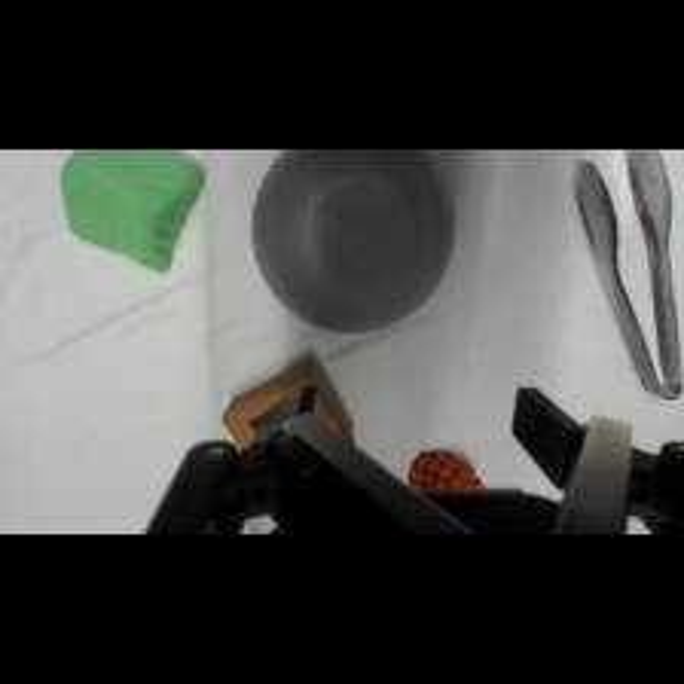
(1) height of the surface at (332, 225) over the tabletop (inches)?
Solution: ~2.7 inches
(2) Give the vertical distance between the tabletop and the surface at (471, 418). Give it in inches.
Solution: ~0.0 inches
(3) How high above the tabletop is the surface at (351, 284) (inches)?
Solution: ~2.3 inches
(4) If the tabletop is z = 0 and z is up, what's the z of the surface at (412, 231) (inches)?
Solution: ~2.4 inches
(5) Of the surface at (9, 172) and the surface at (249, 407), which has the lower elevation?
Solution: the surface at (9, 172)
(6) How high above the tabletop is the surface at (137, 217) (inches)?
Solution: ~1.7 inches
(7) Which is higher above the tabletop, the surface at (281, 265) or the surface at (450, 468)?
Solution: the surface at (281, 265)
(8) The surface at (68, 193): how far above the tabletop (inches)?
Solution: ~1.5 inches
